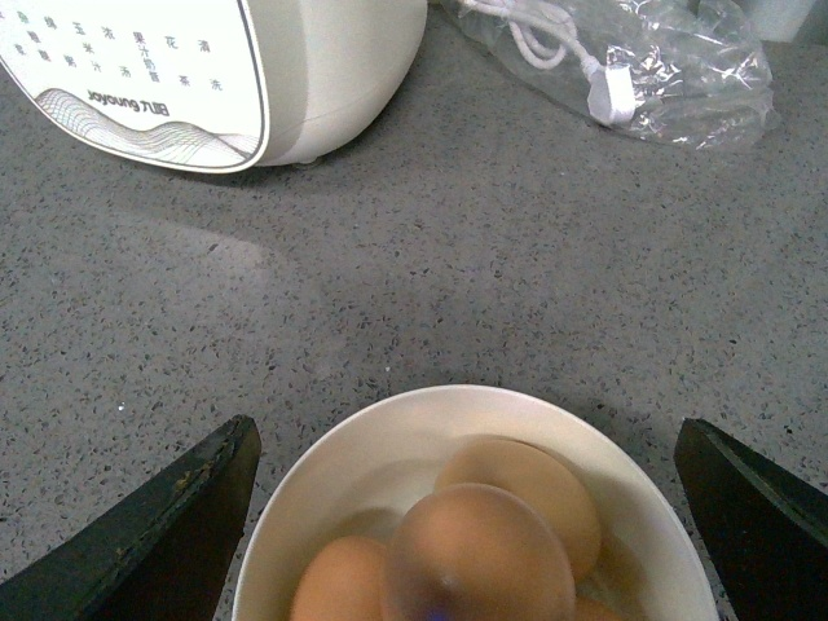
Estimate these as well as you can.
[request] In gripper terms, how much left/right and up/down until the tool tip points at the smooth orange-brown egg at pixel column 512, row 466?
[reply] Just 2 cm right and 4 cm down.
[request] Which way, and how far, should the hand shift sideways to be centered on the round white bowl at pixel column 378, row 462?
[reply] 2 cm left, roughly.
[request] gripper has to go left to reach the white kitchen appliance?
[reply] yes
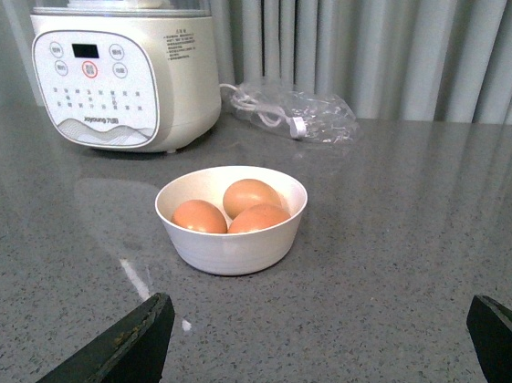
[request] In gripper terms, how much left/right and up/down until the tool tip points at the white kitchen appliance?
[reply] Just 19 cm left and 2 cm up.
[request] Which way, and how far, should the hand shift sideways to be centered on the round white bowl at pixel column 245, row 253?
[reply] 4 cm left, roughly.
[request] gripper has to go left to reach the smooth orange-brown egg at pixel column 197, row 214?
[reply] yes
